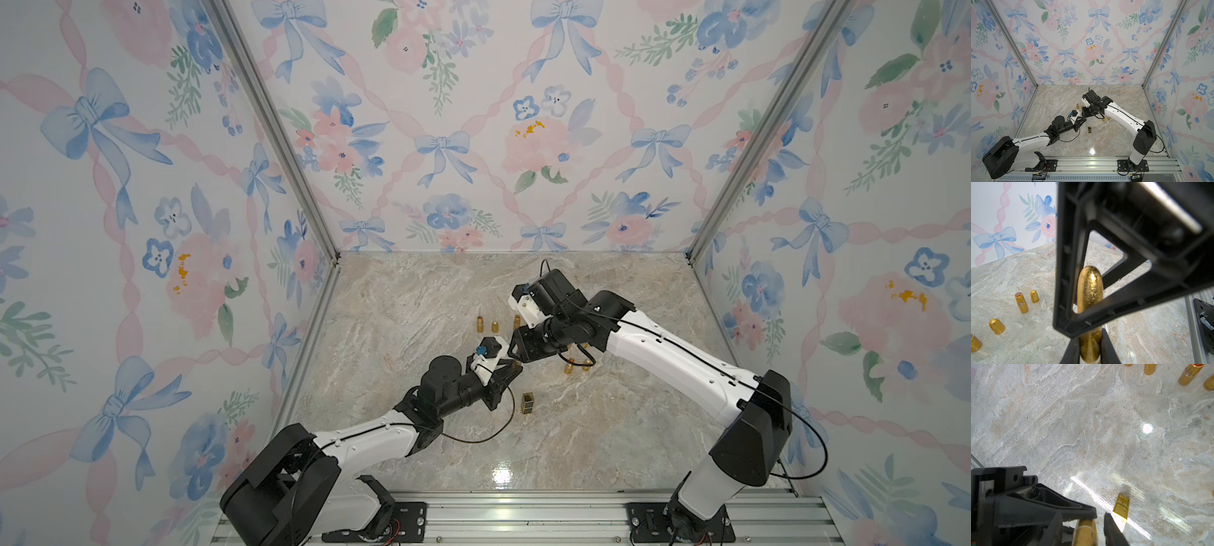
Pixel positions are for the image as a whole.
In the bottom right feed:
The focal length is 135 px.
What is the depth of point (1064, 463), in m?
0.318
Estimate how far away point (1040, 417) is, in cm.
34.2
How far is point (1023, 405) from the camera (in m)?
0.362
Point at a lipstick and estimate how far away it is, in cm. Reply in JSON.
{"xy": [1084, 545], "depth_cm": 7.6}
